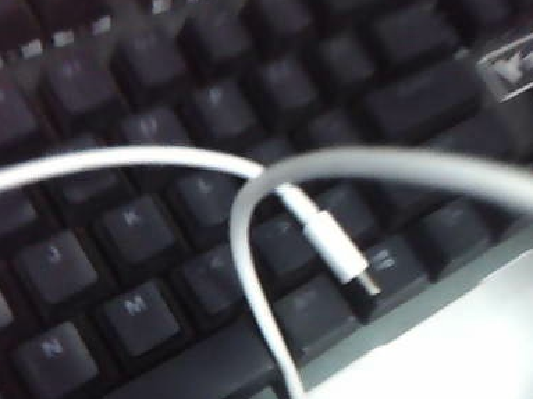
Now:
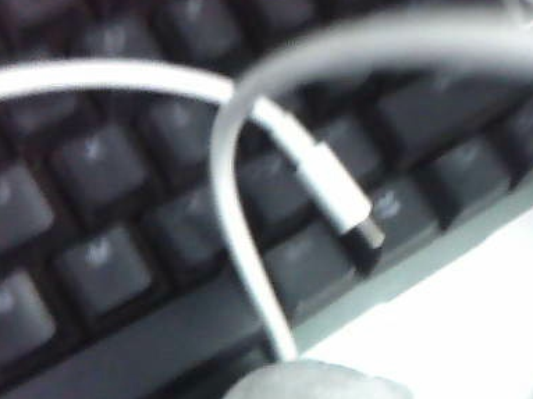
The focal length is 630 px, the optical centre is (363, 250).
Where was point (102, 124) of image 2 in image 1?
[137, 195]
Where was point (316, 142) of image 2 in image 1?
[319, 209]
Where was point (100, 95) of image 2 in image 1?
[134, 172]
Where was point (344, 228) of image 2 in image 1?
[345, 279]
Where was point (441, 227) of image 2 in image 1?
[431, 277]
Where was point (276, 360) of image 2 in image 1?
[285, 398]
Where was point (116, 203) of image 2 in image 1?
[148, 262]
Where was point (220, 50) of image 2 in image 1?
[237, 132]
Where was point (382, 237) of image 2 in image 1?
[377, 287]
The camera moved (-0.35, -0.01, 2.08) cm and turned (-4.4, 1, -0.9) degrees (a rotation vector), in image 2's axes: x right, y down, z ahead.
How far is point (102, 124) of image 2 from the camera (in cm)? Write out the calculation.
In image 1: (137, 195)
Lens distortion: small
With the camera's turn undone = (137, 195) rotated by (4.4, -1, 0.9) degrees = (123, 142)
Disparity in x = 123 - 102 = 21 px
Pixels from centre = 123 - 363 = -240 px
Depth = (focal length * move right - pixels from centre * move ahead) / disparity = (630 * (-0.35) - (-240) * 2.08) / 21 = (-220.5 - (-499.2)) / 21 = 278.7 / 21 = 13.3 cm
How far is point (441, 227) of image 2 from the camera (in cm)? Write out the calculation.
In image 1: (431, 277)
Lens distortion: small
With the camera's turn undone = (431, 277) rotated by (4.4, -1, 0.9) degrees = (420, 230)
Disparity in x = 420 - 441 = -21 px
Pixels from centre = 420 - 363 = 57 px
Depth = (focal length * move right - pixels from centre * move ahead) / disparity = (630 * (-0.35) - 57 * 2.08) / (-21) = (-220.5 - 118.56) / (-21) = -339.06 / (-21) = 16.1 cm
